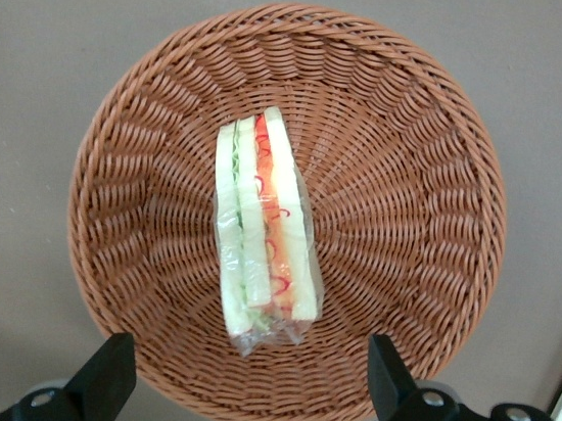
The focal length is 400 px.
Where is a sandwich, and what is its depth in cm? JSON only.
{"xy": [264, 234], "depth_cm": 21.1}
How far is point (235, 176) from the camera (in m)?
0.23
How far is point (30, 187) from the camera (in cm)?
31.5
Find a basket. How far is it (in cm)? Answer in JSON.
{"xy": [414, 168], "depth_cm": 30.0}
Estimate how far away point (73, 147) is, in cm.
30.9
